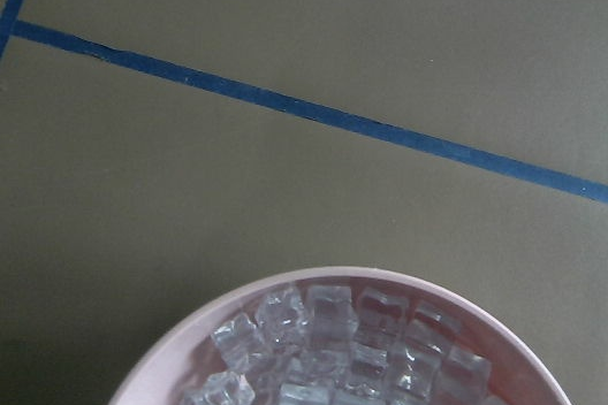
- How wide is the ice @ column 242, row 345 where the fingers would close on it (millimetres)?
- 20 mm
